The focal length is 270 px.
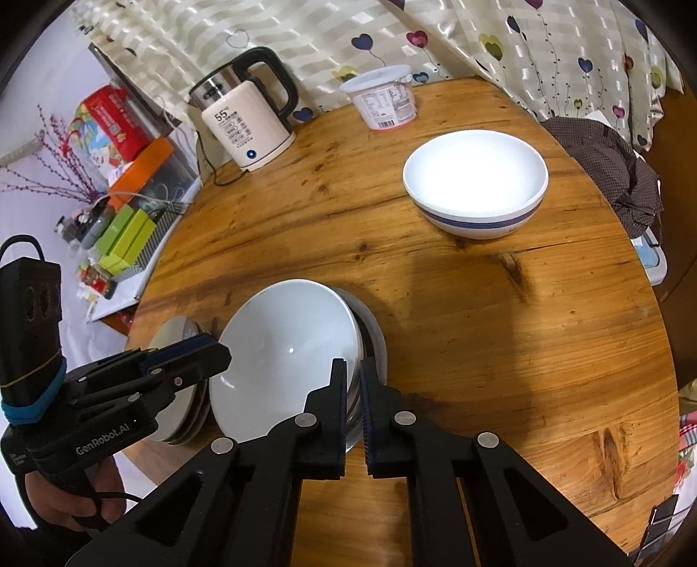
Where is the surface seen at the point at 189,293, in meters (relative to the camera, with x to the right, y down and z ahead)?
(-0.239, -0.005, 0.355)

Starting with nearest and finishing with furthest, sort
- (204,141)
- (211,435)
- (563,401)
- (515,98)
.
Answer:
(563,401) → (211,435) → (515,98) → (204,141)

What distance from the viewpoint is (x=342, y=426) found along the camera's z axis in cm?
7.8

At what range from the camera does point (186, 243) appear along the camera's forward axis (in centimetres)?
45.9

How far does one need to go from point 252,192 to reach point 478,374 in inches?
17.61

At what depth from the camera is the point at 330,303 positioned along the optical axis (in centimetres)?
16.2

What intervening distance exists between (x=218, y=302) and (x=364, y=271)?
19.2 centimetres

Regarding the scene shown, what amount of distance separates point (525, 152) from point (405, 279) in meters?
0.147

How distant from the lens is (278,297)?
0.179 m

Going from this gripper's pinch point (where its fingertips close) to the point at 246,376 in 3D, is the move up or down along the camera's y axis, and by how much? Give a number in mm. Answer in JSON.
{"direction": "down", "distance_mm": 20}

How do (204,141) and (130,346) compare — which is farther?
(204,141)

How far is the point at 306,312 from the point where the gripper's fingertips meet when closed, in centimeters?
6.1

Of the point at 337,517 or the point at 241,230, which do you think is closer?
the point at 337,517

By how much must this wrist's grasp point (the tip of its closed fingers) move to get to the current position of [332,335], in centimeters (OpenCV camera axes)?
(-1.1, -1.2, 3.6)

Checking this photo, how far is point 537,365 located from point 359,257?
174 millimetres

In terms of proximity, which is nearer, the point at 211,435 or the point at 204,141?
the point at 211,435

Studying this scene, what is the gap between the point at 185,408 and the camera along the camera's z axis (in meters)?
0.197

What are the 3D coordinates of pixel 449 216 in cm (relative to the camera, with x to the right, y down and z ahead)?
(6.4, -4.9, 15.3)

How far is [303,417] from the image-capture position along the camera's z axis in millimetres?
78

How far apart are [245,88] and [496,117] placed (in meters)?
0.441

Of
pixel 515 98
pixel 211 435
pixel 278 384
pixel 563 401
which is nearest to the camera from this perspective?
pixel 563 401

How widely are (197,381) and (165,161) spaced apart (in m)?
0.841

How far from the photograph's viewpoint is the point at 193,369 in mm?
129

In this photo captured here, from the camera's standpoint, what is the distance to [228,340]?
177 millimetres

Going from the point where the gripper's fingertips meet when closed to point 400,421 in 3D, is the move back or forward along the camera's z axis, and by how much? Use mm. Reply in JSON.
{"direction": "back", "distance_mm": 53}

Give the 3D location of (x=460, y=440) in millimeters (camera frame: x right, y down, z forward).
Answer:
(35, 45, 69)

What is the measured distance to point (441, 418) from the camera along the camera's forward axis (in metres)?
0.148
